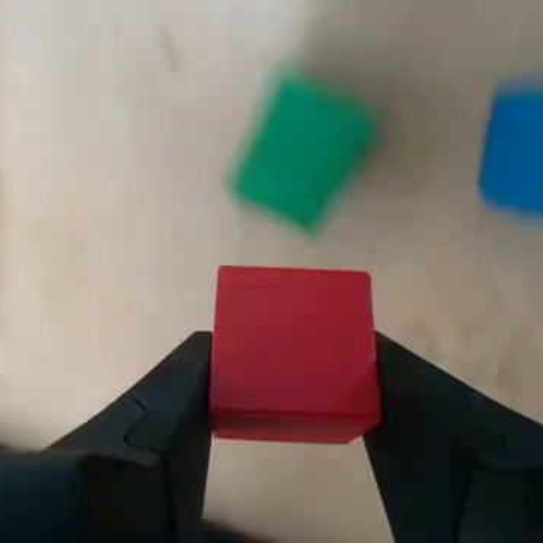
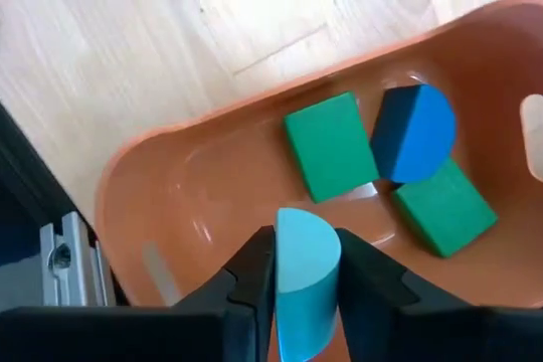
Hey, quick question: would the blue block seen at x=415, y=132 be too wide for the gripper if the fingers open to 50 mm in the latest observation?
nope

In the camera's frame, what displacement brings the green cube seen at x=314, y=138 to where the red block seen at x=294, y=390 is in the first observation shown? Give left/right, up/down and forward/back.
10 mm left; 56 mm down; 42 mm back

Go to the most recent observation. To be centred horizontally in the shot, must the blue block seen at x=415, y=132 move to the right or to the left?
left

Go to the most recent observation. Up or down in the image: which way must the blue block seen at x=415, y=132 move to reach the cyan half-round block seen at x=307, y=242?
down

